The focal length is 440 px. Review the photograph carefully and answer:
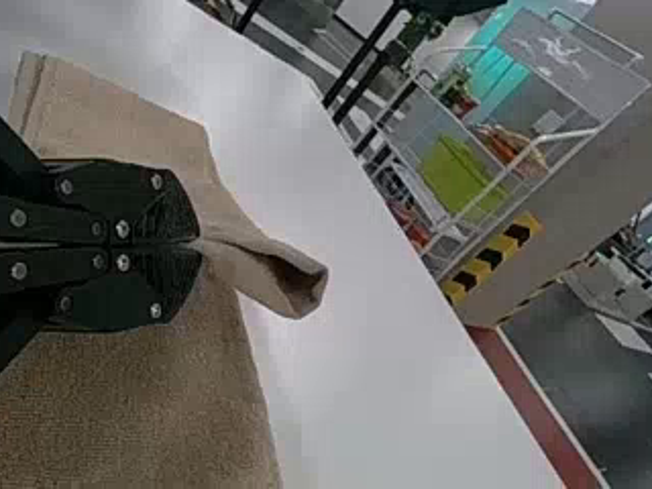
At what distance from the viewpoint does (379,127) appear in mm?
2148

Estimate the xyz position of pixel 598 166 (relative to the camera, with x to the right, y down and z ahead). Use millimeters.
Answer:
(1290, -373, 2018)

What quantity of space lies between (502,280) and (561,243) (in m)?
0.389

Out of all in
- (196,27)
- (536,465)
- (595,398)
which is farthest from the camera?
(595,398)

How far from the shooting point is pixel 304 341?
0.390 m

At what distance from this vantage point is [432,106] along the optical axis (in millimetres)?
2195

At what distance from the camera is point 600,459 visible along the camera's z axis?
273.3 cm

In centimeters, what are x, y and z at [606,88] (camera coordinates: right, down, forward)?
(107.0, -59.6, 161.9)

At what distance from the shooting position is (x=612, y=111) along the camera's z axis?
1.587 meters

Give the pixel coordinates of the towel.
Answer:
(133, 406)

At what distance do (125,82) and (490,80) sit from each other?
2.272 metres

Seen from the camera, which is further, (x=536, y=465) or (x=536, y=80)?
(x=536, y=80)

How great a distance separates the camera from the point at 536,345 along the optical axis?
355.2cm

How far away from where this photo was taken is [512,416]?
1.730 feet

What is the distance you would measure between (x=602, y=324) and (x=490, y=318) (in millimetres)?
3967

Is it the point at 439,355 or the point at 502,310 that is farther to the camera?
the point at 502,310

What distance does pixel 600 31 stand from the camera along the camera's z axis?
2.091m

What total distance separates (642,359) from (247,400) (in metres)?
7.201
